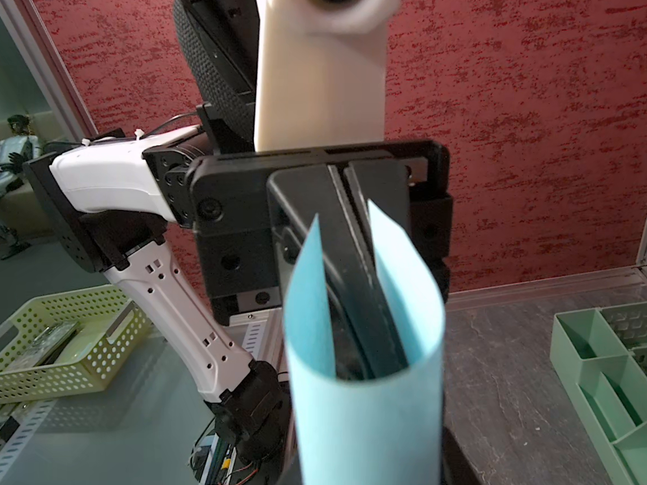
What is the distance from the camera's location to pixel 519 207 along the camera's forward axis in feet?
2.291

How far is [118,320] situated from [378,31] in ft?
2.629

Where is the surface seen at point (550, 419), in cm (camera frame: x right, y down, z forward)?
(32.4, 23.5, 50.7)

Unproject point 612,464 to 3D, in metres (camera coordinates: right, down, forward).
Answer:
(0.352, 0.252, 0.424)

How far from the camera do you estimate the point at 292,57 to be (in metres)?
0.123

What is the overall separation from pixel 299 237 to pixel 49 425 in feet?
2.721

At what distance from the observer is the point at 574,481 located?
443 millimetres

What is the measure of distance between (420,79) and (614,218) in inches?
19.00

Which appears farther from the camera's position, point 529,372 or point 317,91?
point 529,372

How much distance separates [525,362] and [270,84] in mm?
623

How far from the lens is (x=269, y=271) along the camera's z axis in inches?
5.86

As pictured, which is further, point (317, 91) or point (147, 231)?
point (147, 231)

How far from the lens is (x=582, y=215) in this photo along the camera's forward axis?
2.284 ft

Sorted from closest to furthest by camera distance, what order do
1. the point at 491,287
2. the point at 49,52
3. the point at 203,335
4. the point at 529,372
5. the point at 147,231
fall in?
the point at 147,231, the point at 203,335, the point at 529,372, the point at 49,52, the point at 491,287

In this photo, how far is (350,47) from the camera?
0.123m

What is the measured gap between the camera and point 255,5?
0.175 m

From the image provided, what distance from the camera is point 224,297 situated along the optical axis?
15.6cm

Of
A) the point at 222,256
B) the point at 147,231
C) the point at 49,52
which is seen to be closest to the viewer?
the point at 222,256

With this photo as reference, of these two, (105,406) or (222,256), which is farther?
(105,406)

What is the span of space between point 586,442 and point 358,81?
0.568 metres

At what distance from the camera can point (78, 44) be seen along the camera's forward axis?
0.629 meters

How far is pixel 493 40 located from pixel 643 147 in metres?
0.346

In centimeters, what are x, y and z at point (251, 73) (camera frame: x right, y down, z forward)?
(-3.4, -7.7, 18.8)
